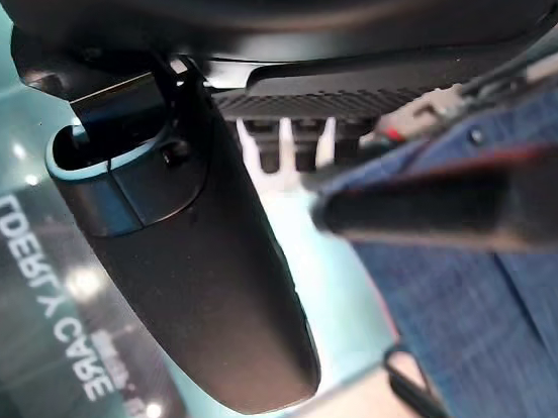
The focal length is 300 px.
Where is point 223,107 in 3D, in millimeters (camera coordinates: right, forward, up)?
(-14, 80, 26)

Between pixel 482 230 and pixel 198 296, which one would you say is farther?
pixel 482 230

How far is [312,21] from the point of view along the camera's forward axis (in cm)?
5.1

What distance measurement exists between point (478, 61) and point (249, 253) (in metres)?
0.062

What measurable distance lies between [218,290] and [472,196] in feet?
0.409

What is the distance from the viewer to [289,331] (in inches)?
3.26

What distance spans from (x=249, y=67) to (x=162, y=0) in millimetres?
20

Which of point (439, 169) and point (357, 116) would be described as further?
point (439, 169)

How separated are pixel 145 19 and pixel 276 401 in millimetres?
96

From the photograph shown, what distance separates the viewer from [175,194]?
2.35 inches

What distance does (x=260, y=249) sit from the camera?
7.4cm

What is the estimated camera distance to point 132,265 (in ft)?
0.210

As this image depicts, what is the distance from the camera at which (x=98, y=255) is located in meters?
0.064

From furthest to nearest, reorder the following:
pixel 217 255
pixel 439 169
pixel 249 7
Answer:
pixel 439 169, pixel 217 255, pixel 249 7

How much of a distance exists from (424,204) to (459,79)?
10.6cm

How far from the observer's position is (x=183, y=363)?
7.7 cm

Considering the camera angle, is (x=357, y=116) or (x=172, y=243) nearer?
(x=172, y=243)

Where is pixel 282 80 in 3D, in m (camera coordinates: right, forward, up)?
(0.001, 0.064, 0.027)

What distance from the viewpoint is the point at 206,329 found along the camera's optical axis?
0.073 meters

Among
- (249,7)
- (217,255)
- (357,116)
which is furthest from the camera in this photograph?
(357,116)

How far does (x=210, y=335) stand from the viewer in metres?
0.074

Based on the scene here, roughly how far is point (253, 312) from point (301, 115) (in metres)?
0.059

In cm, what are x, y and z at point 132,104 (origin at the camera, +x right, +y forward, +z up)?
(-2.6, 5.5, 1.9)
